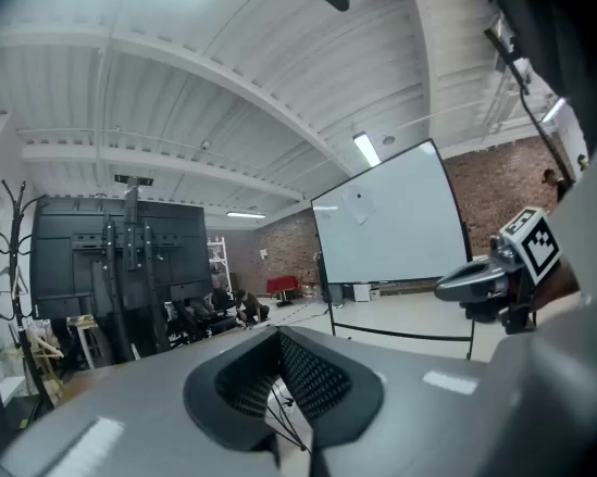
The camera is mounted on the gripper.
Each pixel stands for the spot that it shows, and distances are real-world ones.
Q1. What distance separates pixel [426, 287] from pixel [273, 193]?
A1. around 3.5 metres

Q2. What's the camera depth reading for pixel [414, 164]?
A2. around 0.9 metres

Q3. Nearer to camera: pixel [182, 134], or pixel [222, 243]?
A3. pixel [182, 134]

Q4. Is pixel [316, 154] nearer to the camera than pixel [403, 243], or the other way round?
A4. pixel [403, 243]

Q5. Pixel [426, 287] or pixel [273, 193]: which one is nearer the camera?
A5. pixel [426, 287]

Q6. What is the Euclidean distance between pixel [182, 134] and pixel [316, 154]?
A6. around 2.0 metres

